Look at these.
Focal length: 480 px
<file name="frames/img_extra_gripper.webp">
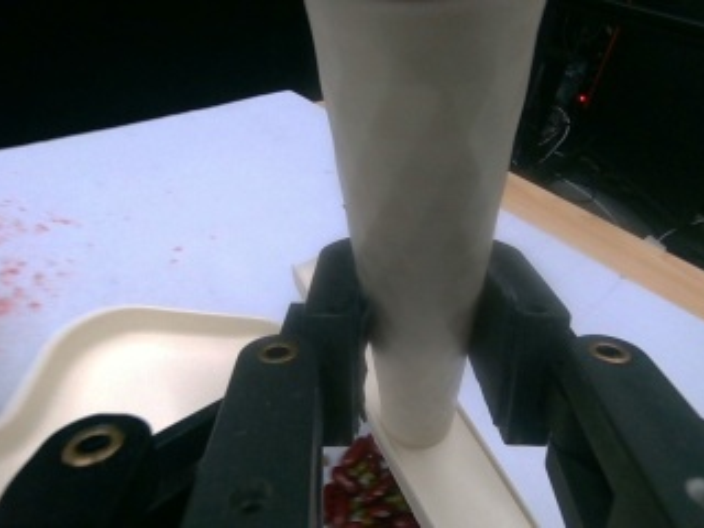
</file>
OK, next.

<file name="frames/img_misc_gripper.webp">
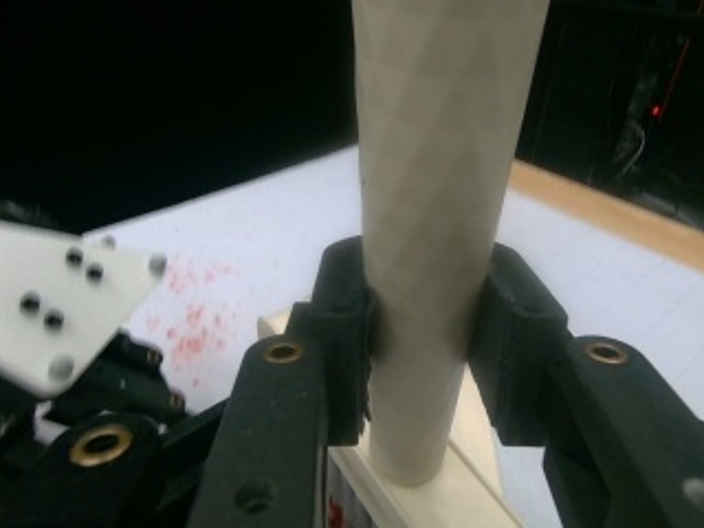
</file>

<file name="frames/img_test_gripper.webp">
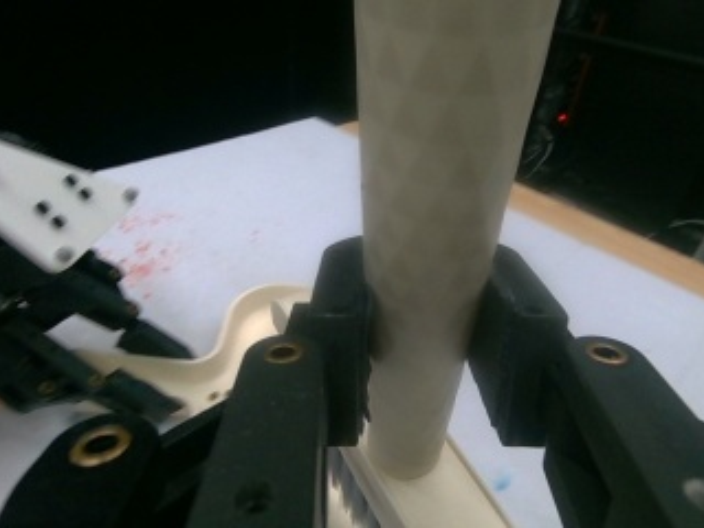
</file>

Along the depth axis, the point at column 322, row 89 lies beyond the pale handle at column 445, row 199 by 1406 millimeters.
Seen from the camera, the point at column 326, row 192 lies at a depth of 493 millimeters.
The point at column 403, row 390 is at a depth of 97 millimeters.
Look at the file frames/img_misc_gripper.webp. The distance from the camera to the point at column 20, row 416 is 158 millimeters.
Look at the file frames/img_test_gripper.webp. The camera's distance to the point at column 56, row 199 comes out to 188 millimeters.
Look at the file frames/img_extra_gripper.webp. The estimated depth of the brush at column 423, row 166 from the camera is 61 millimeters.
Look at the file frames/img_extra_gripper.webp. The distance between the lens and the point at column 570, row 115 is 1733 millimeters.
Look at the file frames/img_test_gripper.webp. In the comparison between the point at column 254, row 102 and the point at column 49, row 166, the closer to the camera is the point at column 49, row 166.
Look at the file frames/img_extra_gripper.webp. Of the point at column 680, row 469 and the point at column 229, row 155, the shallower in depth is the point at column 680, row 469.
